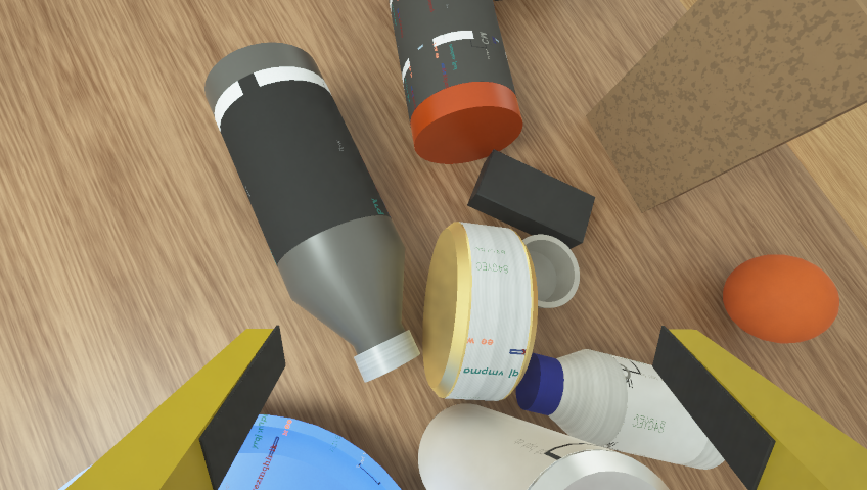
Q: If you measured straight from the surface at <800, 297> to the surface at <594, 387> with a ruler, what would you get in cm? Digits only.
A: 14.2
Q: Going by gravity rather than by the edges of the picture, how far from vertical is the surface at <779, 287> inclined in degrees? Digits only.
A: 41
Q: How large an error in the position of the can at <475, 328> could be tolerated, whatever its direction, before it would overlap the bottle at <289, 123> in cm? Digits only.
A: 0.5
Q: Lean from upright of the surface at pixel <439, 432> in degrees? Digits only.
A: 0
